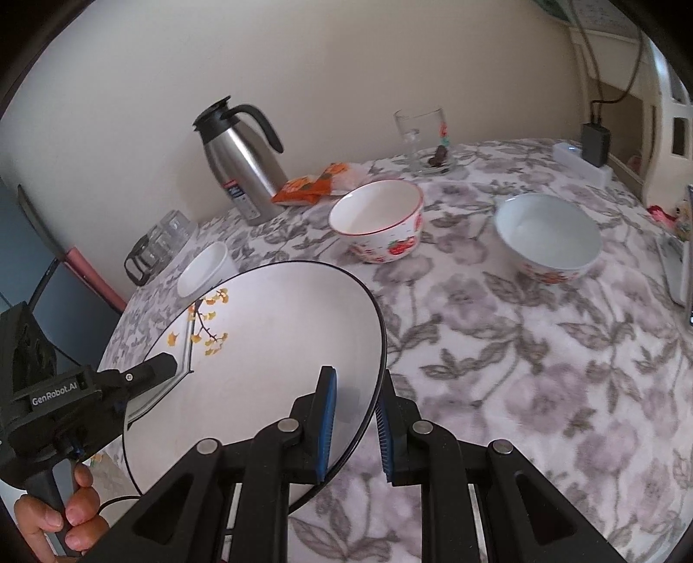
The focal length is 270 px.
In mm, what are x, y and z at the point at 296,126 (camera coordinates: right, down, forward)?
(-124, -402, 493)

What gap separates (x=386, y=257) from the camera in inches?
11.68

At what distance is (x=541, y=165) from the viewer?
32.1cm

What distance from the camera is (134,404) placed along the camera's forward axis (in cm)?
13.4

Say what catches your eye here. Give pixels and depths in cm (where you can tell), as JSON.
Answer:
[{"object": "white plate", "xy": [277, 347], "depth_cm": 16.4}, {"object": "pale bowl", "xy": [548, 243], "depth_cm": 21.8}, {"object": "strawberry bowl", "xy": [379, 225]}, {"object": "floral table", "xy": [520, 355], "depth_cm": 19.1}]

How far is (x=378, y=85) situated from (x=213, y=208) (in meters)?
0.58

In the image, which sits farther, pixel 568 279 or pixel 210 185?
pixel 210 185

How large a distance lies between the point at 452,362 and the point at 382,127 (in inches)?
19.83

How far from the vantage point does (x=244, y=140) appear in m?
0.40

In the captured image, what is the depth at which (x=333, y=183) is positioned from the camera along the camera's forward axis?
43.0 cm

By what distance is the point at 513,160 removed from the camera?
1.152 ft

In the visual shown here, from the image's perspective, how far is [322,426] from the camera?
8.0cm

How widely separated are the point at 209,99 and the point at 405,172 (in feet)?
1.66

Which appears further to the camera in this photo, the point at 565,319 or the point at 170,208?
the point at 170,208

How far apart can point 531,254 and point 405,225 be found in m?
0.14

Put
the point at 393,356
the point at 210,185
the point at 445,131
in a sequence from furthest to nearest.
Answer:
the point at 210,185 → the point at 445,131 → the point at 393,356

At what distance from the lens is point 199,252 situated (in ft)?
1.90

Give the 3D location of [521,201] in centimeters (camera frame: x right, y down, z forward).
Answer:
(18.3, -11.2, 22.7)
